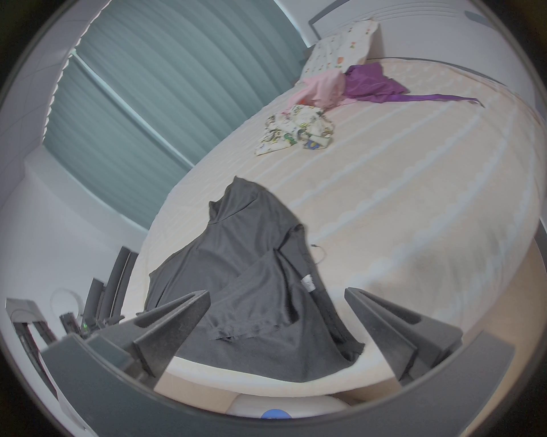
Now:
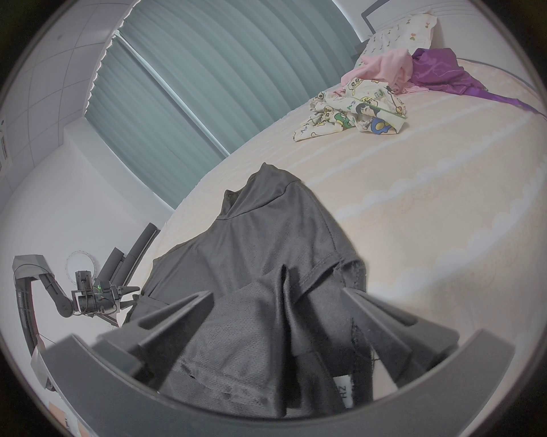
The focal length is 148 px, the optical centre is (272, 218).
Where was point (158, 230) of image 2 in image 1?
[134, 252]
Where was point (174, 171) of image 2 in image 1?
[139, 189]
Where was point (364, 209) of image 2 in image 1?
[302, 200]
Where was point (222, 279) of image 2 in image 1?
[229, 259]
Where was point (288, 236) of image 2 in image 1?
[264, 223]
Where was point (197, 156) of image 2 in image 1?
[160, 171]
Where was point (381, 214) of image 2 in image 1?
[311, 201]
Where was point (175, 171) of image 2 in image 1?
[140, 190]
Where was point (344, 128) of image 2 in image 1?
[291, 144]
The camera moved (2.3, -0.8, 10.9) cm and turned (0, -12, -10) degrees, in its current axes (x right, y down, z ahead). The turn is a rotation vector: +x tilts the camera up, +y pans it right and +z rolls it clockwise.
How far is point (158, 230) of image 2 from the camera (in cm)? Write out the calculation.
Match in image 1: (134, 252)
Lens distortion: too large to triangulate
Estimated depth ~ 198.0 cm
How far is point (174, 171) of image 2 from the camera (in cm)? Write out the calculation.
Match in image 1: (139, 189)
Lens distortion: too large to triangulate
Estimated depth ~ 179.4 cm
